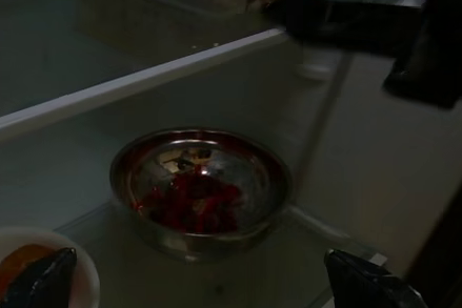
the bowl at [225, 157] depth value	18.7 inches
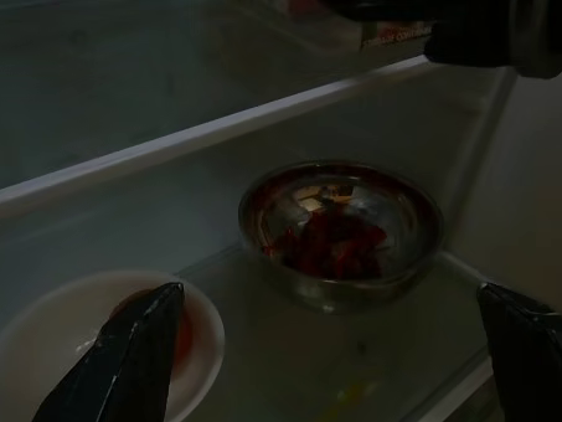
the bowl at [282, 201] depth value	19.2 inches
